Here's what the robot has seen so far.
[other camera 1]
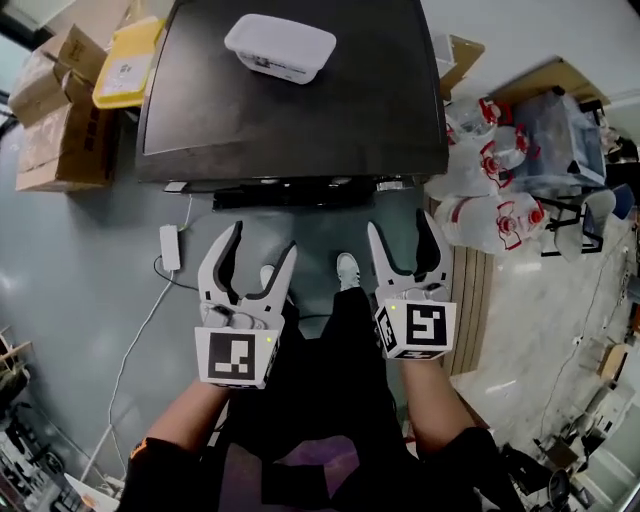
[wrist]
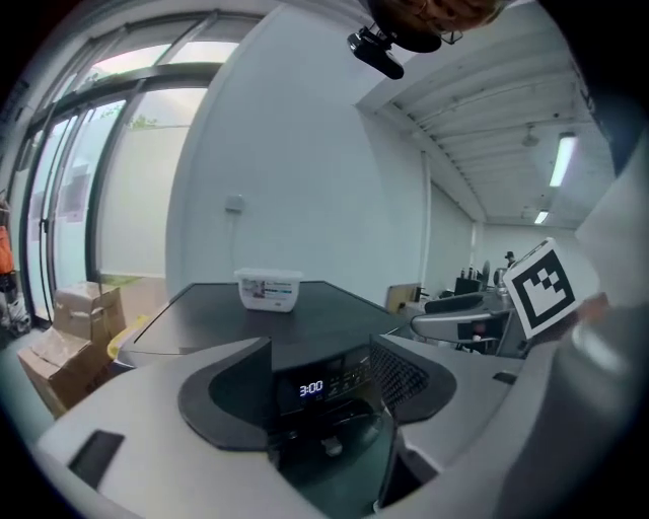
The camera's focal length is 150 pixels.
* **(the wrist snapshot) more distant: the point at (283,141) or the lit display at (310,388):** point at (283,141)
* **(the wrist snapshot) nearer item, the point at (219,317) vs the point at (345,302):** point at (219,317)
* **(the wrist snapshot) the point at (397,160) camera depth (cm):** 131.0
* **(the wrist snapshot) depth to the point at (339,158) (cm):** 103.0
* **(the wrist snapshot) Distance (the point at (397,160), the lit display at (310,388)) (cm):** 183.0
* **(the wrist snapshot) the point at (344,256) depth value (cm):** 114.8
